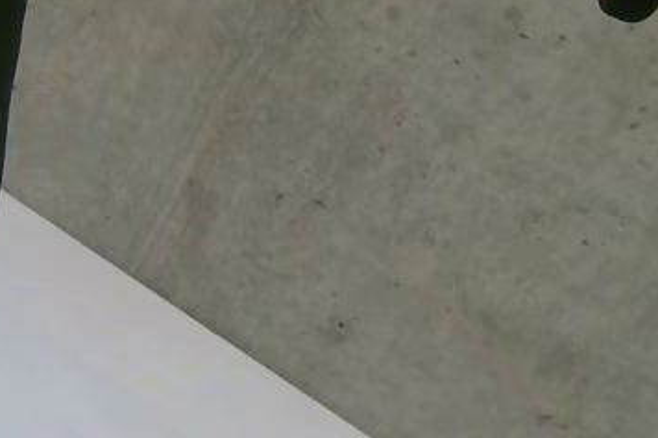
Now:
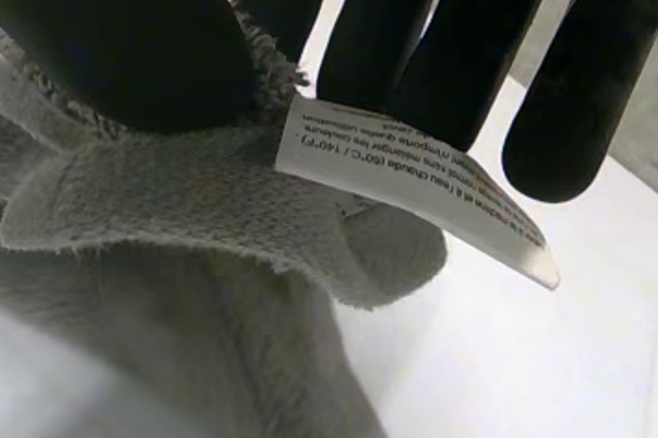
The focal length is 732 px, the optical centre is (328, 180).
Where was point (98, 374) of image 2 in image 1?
out of view
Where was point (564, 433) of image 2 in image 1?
out of view
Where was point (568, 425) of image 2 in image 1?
out of view
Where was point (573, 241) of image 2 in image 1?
out of view
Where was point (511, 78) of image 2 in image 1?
out of view
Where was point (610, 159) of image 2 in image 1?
out of view
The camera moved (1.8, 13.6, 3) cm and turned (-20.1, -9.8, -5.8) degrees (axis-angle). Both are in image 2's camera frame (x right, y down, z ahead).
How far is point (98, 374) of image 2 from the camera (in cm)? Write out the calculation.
In image 1: out of view, so can't triangulate
Depth by eye ≈ 22.2 cm
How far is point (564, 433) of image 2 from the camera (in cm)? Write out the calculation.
In image 1: out of view, so can't triangulate
Depth by eye ≈ 33.6 cm
